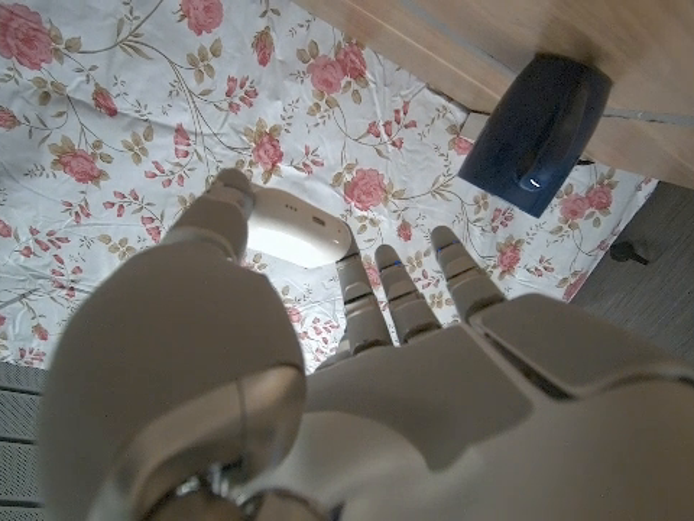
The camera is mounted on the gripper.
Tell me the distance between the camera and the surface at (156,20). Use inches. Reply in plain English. The depth is 19.0 inches.
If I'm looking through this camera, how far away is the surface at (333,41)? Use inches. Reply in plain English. I'd say 21.0 inches.
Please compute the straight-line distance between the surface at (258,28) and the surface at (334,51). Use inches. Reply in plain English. I get 4.9 inches.
